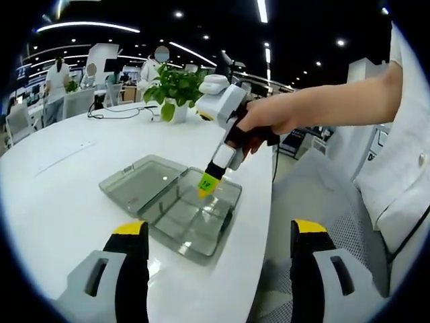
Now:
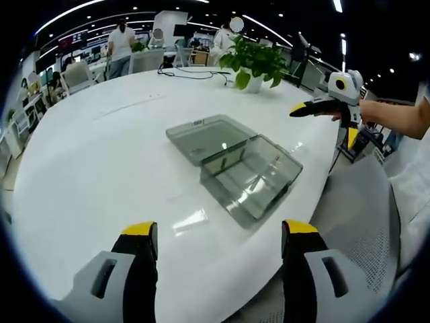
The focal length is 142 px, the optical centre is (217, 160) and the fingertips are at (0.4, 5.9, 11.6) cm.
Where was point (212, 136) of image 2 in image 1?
[145, 181]
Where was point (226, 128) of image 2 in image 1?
[157, 168]
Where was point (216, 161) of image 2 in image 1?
[153, 207]
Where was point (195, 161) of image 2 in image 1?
[133, 212]
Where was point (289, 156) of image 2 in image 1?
[225, 180]
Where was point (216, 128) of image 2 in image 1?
[147, 171]
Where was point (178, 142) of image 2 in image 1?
[113, 195]
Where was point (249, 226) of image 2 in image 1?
[207, 262]
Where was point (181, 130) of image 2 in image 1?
[113, 181]
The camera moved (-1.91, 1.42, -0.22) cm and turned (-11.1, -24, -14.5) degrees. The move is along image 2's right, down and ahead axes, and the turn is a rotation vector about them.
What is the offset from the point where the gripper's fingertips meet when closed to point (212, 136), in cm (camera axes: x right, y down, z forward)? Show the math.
Same point in image 1: (145, 181)
Lens distortion: small
Corrected for the turn = (145, 181) rotated by (11.1, 24, 14.5) degrees = (210, 143)
Parallax in y = 143 - 136 = 7 px, too small to triangulate
Depth by eye: about 29.3 cm
Right of the camera = (x - centre x) * depth / focal length = (212 - 217) * 29.3 / 142 = -1.0 cm
Down from the camera = (y - centre y) * depth / focal length = (136 - 160) * 29.3 / 142 = -5.0 cm
From the fingertips = (right, down, depth) - fingertips = (-1.0, -5.0, 29.3) - (0.4, 5.9, 11.6) = (-1.4, -10.9, 17.7) cm
Is that point where the fingertips would close? no
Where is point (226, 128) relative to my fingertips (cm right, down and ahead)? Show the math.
Same point in image 1: (157, 168)
Lens distortion: small
Corrected for the turn = (157, 168) rotated by (11.1, 24, 14.5) degrees = (222, 134)
Parallax in y = 134 - 128 = 6 px, too small to triangulate
Depth by eye: about 32.8 cm
Right of the camera: about 2.1 cm
Down from the camera: about -7.6 cm
From the fingertips = (right, down, depth) - fingertips = (2.1, -7.6, 32.8) - (0.4, 5.9, 11.6) = (1.7, -13.5, 21.2) cm
Is that point where the fingertips would close? no
